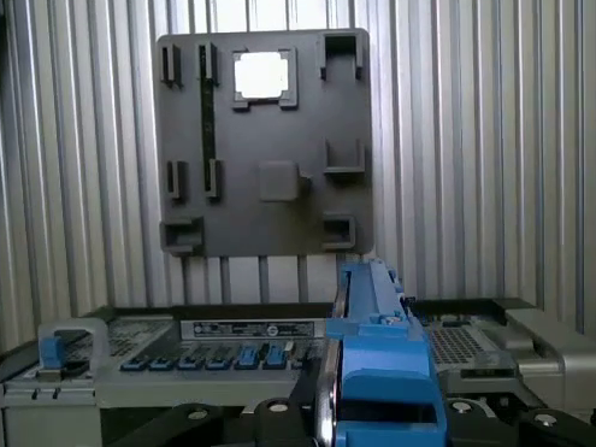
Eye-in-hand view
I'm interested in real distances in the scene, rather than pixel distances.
The Euclidean distance from the point at x=452, y=272 to the point at x=89, y=31 measures four hundred twenty-eight millimetres.
From the viewpoint of this photo, the point at x=446, y=159 is four hundred fifty-seven millimetres away.
Looking through the camera, the point at x=570, y=23 is about four hundred forty-three millimetres away.
The camera is separated from the point at x=89, y=31 by four hundred eighty-one millimetres.
Measured from the camera, the point at x=523, y=211 is four hundred fifty-two millimetres away.
The point at x=452, y=272 has a depth from the camera of four hundred sixty-two millimetres.
